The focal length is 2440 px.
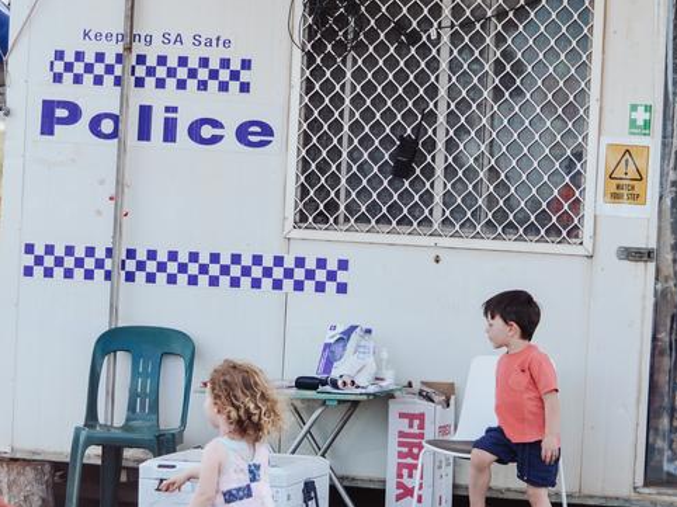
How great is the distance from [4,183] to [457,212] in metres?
1.97

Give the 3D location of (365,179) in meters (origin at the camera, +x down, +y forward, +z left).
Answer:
(-0.32, 10.44, -0.12)

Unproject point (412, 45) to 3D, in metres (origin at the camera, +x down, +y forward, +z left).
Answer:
(-0.88, 10.36, -0.31)

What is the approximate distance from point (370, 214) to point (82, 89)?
1.37 m

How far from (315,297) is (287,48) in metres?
1.06

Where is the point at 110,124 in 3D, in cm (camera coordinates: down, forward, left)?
(-56, 1055, 99)

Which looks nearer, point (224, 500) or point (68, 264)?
point (224, 500)

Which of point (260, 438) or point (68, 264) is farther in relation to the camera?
point (68, 264)

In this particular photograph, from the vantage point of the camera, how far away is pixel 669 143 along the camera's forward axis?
33.2ft

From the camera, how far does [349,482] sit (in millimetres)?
10399

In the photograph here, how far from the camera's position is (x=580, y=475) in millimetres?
10141

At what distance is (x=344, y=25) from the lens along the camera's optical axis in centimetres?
1041

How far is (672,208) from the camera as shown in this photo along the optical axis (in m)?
10.1

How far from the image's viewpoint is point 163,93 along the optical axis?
10.5 m

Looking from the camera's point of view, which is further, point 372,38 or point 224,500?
point 372,38

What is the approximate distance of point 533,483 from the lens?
9.26 meters

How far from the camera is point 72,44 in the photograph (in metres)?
10.6

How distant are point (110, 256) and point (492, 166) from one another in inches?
66.8

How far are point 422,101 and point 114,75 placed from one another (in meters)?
1.34

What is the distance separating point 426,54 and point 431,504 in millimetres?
1914

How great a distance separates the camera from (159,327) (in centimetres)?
1048
